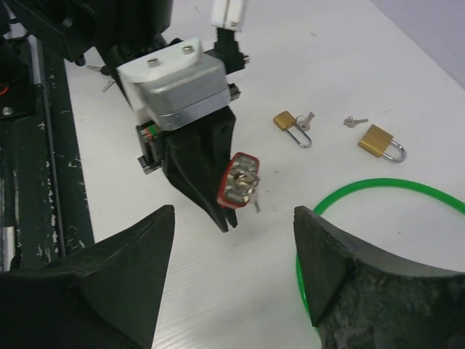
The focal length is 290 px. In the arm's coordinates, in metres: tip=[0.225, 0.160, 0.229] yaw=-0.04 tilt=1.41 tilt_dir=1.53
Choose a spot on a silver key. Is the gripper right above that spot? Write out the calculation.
Silver key: pixel (351, 123)
Going straight down, the gripper lands at: (226, 288)
Offset right in the picture ≈ 0.206 m
Offset up in the picture ≈ 0.266 m
Picture right, in the arm's axes = (cos(yaw), sin(yaw)) = (cos(-0.04), sin(-0.04)) = (0.999, -0.040)
Picture up, in the arm's axes = (-sin(yaw), cos(yaw)) = (0.040, 0.999)
Move = offset right · picture right + offset up · picture up = 0.206 · (0.999, -0.040) + 0.266 · (0.040, 0.999) = (0.216, 0.257) m
Goal = tip + move = (0.225, 0.160) + (0.216, 0.257) = (0.441, 0.417) m
Distance to move = √(0.216² + 0.257²) = 0.336 m
Lined up (within 0.02 m)? 0.336 ≥ 0.02, so no
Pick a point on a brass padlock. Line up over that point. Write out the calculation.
Brass padlock: pixel (376, 139)
Going straight down, the gripper lands at: (226, 288)
Offset right in the picture ≈ 0.234 m
Offset up in the picture ≈ 0.223 m
Picture right, in the arm's axes = (cos(yaw), sin(yaw)) = (cos(-0.04), sin(-0.04)) = (0.999, -0.040)
Picture up, in the arm's axes = (-sin(yaw), cos(yaw)) = (0.040, 0.999)
Move = offset right · picture right + offset up · picture up = 0.234 · (0.999, -0.040) + 0.223 · (0.040, 0.999) = (0.243, 0.213) m
Goal = tip + move = (0.225, 0.160) + (0.243, 0.213) = (0.468, 0.373) m
Distance to move = √(0.243² + 0.213²) = 0.323 m
Lined up before moving (within 0.02 m)? 0.323 ≥ 0.02, so no
